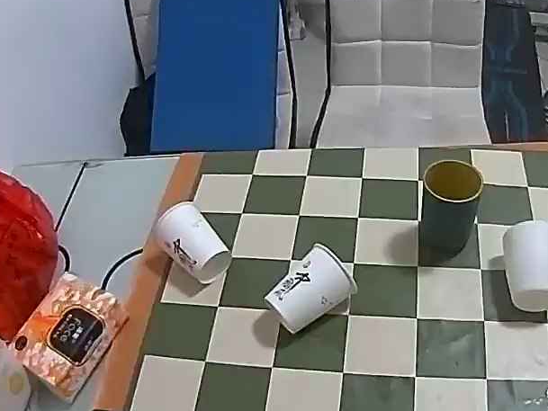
Operator: If this photo were flipped top-to-bottom, which side of the smaller white cup near (x=315, y=285) would the plain white cup near (x=530, y=245) be on: right or left?
Robot: right
Operator: If this camera image were flipped horizontally twice, which side of the smaller white cup near (x=315, y=285) would the plain white cup near (x=530, y=245) be on: right or left?
Robot: right
